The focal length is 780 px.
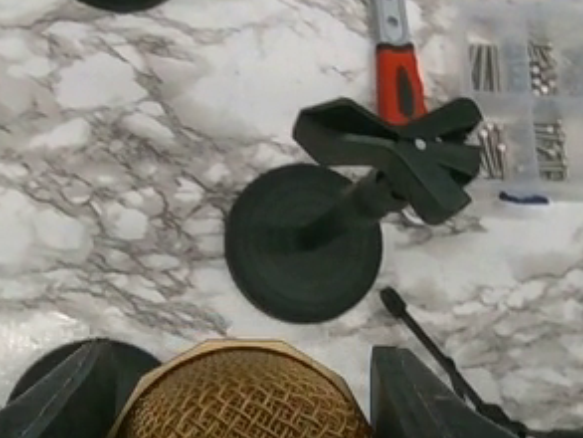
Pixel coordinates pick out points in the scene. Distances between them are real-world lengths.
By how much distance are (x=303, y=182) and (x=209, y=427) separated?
0.421 metres

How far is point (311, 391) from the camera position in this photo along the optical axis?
0.122 meters

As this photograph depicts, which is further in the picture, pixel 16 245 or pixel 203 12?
pixel 203 12

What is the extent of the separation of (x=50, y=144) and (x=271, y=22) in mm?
179

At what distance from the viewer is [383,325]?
0.540 metres

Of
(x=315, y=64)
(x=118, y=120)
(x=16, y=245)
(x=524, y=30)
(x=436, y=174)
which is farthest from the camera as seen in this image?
(x=524, y=30)

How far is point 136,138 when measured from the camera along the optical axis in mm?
524

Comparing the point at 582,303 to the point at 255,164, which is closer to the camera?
the point at 255,164

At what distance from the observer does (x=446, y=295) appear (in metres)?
0.557

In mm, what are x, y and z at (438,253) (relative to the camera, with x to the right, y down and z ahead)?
(106, 25, 562)

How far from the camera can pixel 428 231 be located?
563mm

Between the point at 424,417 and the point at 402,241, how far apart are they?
1.507 ft

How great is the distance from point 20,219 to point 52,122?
68mm

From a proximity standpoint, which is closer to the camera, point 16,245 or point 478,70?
point 16,245

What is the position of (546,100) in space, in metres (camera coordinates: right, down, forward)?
(0.192, -0.089, 0.594)

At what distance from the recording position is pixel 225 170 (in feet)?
1.756

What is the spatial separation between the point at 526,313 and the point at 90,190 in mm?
321

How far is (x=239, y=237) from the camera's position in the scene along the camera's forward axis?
51.4cm

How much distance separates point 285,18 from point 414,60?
98 millimetres

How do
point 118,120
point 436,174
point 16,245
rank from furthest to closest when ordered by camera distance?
point 118,120
point 16,245
point 436,174

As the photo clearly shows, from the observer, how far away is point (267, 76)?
1.830 ft

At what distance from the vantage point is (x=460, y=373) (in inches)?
21.36

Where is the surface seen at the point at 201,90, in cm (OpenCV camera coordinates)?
(-6.2, -8.8, 54.3)
